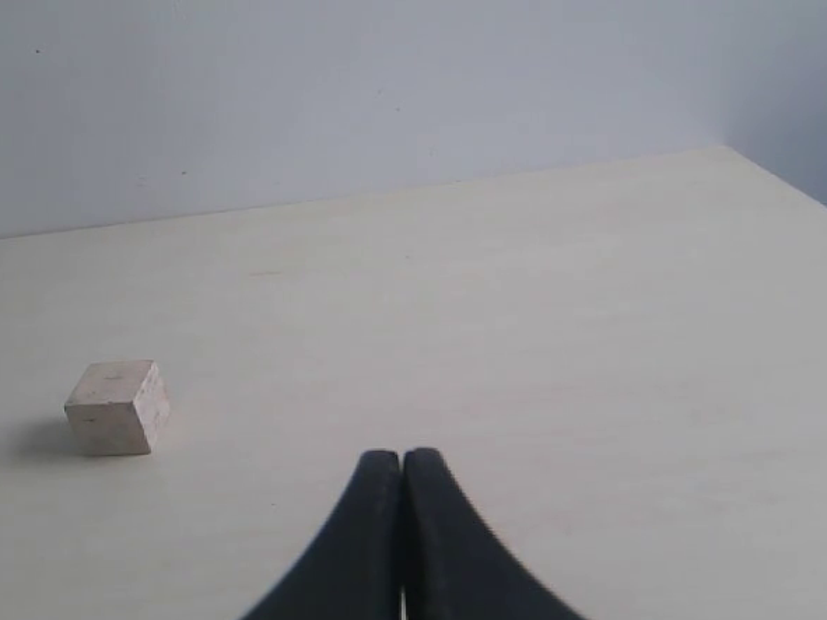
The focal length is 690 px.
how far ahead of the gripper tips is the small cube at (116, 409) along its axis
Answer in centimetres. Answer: roughly 23.4 cm
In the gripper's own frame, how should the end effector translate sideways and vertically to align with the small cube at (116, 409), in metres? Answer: 0.148 m to the left, 0.108 m down
